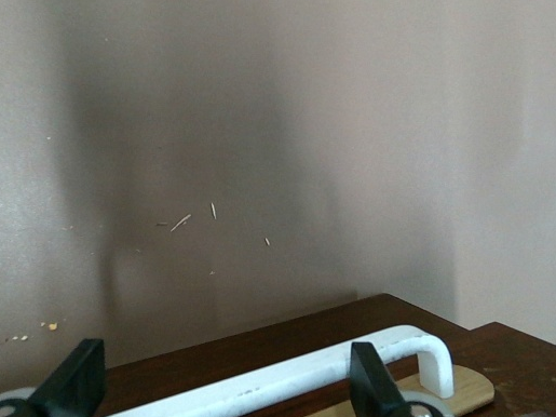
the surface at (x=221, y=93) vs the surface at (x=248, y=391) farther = the surface at (x=221, y=93)
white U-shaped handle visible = yes
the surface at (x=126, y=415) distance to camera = 0.14 metres
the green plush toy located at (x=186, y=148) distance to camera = can't see any green plush toy
